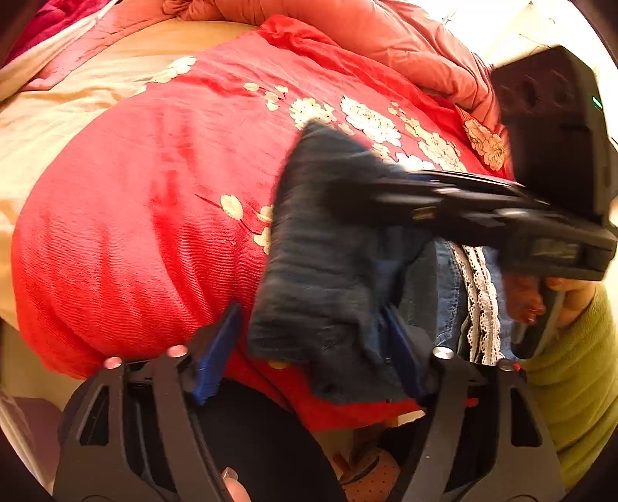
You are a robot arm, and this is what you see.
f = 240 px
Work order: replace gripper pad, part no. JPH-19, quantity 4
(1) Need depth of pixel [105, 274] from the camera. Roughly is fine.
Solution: 0.09 m
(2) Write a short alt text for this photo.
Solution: Grippers handling denim over red bedding
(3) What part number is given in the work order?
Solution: JPH-19
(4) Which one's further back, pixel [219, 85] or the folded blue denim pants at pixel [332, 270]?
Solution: pixel [219, 85]
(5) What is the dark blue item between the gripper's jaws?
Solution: a denim garment
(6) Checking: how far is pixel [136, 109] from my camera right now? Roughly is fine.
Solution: 0.15 m
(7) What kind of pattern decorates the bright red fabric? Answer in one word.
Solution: floral
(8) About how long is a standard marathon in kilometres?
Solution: about 42 km
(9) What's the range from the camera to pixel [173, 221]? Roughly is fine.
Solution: 0.12 m
